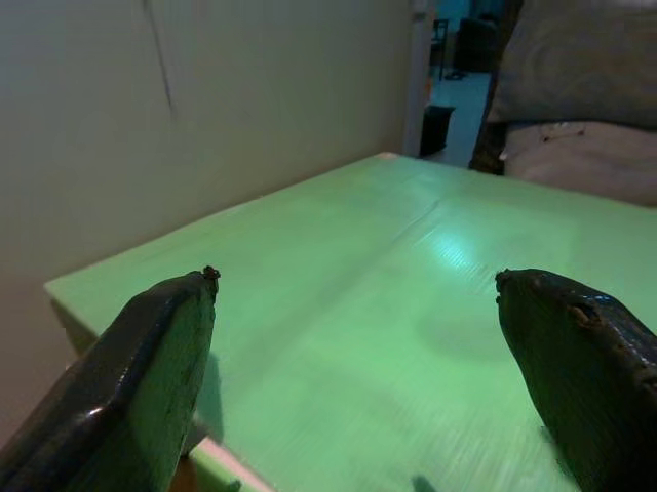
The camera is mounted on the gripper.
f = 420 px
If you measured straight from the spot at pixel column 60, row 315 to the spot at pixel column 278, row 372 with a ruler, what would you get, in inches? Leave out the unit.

7.5

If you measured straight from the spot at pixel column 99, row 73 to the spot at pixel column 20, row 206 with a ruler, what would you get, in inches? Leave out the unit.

4.3

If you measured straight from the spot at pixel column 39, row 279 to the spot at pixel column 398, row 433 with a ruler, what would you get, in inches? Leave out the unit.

10.9

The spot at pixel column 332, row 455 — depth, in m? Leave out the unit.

0.193

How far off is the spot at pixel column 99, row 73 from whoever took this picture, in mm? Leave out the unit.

303

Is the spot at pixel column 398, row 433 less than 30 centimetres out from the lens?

yes

